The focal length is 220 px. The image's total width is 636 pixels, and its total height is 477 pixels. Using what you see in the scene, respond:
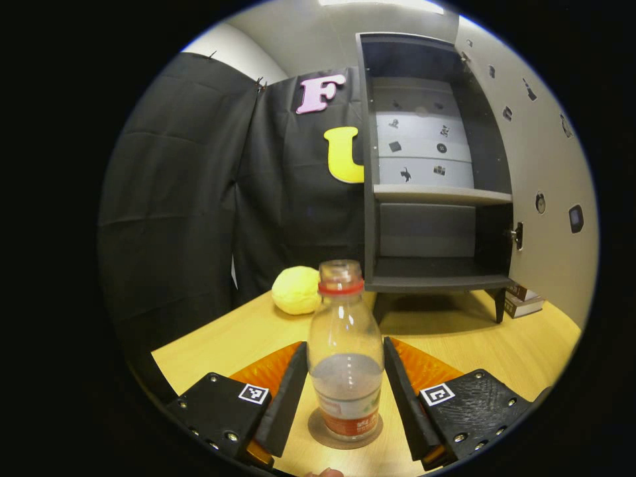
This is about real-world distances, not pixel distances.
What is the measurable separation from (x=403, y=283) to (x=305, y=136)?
0.88 metres

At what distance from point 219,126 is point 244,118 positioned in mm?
210

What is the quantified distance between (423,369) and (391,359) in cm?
2.5

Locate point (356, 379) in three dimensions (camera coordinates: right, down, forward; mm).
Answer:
(21, 102, 104)

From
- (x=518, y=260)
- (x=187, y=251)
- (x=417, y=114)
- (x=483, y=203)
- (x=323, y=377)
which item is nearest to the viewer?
(x=323, y=377)

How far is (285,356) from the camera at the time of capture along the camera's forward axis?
12.6 centimetres

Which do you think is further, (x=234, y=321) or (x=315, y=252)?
(x=315, y=252)

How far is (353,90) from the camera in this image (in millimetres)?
811

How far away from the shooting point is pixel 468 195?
13.33 inches

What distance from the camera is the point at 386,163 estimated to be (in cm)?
64.8

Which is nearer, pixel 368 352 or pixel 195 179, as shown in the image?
pixel 368 352

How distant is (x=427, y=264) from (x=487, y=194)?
0.924 feet

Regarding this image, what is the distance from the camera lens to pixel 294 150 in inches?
36.63

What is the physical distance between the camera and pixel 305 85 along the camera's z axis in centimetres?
89.4

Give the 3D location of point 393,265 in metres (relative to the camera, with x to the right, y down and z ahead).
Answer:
(0.206, 0.085, 0.551)

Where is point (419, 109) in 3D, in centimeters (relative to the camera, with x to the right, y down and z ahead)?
(35.0, -54.1, 56.6)

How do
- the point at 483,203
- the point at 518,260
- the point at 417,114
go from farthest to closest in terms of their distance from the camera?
the point at 417,114, the point at 483,203, the point at 518,260

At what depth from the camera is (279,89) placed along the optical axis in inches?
37.99

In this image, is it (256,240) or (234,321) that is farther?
(256,240)

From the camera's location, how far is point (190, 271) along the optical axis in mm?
843

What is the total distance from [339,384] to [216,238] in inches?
40.43

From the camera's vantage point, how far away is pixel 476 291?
0.55m

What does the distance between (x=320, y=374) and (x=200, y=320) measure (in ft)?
3.34
